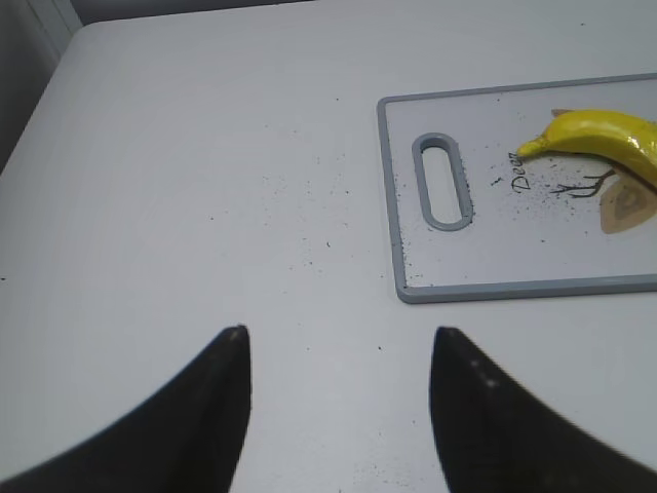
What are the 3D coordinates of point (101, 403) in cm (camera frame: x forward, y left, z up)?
(34.6, 15.7, -11.7)

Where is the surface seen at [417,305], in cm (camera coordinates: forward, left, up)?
(36.8, -6.3, -5.4)

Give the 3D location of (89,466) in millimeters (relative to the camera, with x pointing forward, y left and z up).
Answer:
(65, 31, -30)

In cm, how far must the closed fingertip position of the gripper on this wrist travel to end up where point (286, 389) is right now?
23.4

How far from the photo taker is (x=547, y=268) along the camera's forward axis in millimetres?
369

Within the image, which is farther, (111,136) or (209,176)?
(111,136)

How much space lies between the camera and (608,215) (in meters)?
0.39

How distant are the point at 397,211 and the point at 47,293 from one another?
0.29 meters

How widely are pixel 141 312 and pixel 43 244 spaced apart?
0.408 feet

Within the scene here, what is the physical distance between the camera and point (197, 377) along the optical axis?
92 mm

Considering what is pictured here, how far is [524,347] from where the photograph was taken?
0.34 m

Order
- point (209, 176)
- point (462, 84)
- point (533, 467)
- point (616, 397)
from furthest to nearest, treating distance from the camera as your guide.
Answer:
point (462, 84) → point (209, 176) → point (616, 397) → point (533, 467)

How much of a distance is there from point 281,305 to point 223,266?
2.47 inches

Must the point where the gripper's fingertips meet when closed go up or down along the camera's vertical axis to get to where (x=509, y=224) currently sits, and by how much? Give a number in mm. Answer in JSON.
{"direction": "up", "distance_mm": 38}

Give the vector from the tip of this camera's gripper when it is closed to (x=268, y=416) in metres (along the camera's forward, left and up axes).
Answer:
(0.210, 0.043, -0.088)

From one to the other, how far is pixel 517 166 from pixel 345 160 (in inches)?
5.88

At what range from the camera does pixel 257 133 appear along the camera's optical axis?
0.50 m

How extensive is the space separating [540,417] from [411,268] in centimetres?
30.2

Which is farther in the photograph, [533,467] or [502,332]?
[502,332]

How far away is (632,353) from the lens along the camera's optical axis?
1.091 feet

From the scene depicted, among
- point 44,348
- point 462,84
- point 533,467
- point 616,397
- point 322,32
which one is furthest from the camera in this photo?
point 322,32

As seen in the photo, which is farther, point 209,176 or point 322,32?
point 322,32

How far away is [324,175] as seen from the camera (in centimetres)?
45.4

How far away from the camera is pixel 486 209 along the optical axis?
0.41 m

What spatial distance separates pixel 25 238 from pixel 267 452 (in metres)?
0.29

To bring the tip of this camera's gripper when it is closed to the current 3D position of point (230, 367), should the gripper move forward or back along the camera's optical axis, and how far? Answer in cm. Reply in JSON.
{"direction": "back", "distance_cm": 2.0}

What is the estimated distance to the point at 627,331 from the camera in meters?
0.34
